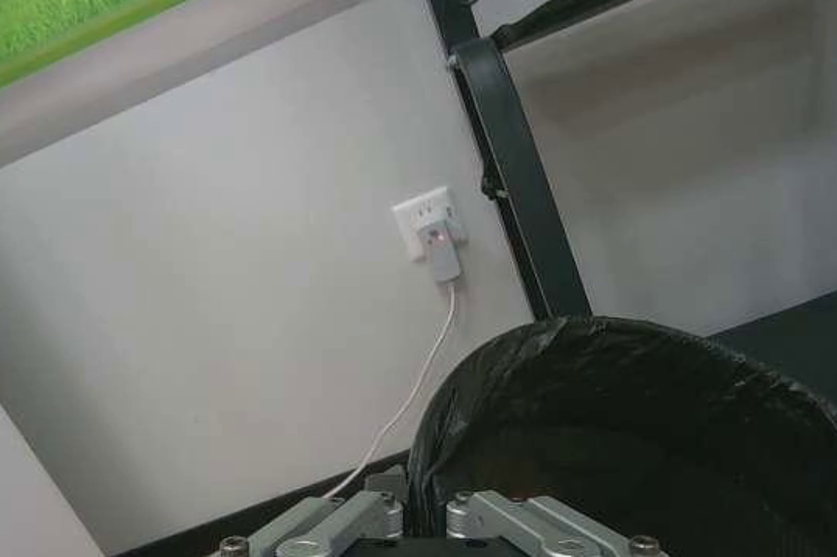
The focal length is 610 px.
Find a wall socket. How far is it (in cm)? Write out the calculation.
Position in the image: (431, 207)
Opposite edges: (402, 234), (457, 212)
Size in the image = √((457 − 402)² + (234 − 212)²) = 59 px
True size ≈ 8.4 cm
Depth = focal length × true size / size in the image = 610 × 8.4 / 59 = 86.8 cm
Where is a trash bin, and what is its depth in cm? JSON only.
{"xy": [672, 437], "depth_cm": 31.4}
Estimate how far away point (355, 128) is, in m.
0.829
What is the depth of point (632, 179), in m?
0.865
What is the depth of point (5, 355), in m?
0.928
